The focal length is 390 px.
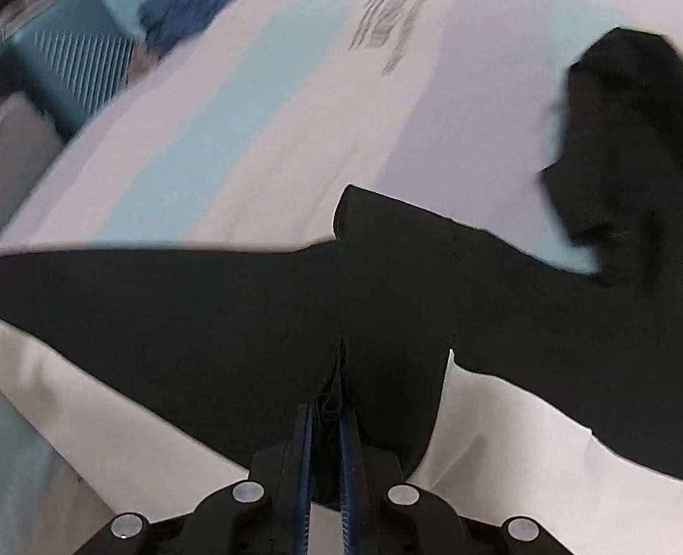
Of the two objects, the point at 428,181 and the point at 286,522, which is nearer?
the point at 286,522

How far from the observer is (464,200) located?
296 mm

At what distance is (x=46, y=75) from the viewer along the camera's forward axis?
0.50 metres

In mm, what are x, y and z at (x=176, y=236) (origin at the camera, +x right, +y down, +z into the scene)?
(-146, -40, 328)

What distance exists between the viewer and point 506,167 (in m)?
0.31

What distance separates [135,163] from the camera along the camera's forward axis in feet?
1.39

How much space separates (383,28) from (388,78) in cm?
14.1

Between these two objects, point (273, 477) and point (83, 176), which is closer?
point (273, 477)

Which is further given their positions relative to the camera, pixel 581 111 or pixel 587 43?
pixel 587 43

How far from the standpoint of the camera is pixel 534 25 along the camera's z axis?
43.1 cm

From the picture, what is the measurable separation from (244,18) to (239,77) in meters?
0.23

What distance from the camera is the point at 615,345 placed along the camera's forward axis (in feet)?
0.63

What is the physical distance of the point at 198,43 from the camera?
0.60m

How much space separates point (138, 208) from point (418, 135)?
28.8 centimetres

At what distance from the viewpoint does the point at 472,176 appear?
31.0 cm

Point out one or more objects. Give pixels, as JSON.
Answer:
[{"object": "garment", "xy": [254, 315]}]

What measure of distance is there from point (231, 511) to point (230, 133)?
41.5 centimetres

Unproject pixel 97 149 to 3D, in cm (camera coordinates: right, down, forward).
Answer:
(-35.2, -20.3, 47.5)
